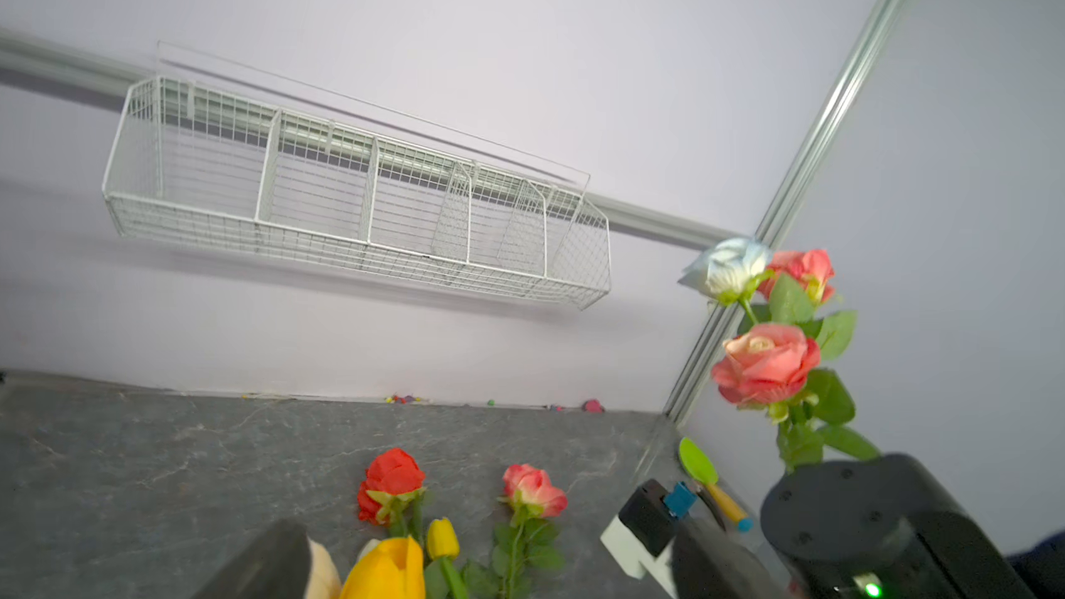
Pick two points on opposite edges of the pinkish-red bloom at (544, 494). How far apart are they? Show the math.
True size: about 9.1 cm
Opposite edges: (503, 478), (567, 503)
Size in pixels = sqrt((567 - 503)^2 + (503 - 478)^2) = 69 px
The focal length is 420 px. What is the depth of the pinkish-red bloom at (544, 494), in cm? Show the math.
Distance = focal length * true size / size in pixels = 420 * 9.1 / 69 = 55.4 cm
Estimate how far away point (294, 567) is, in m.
0.090
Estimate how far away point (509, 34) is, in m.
0.556
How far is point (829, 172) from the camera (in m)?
0.767
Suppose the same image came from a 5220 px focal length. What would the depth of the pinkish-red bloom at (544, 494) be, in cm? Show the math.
Distance = focal length * true size / size in pixels = 5220 * 9.1 / 69 = 688.4 cm
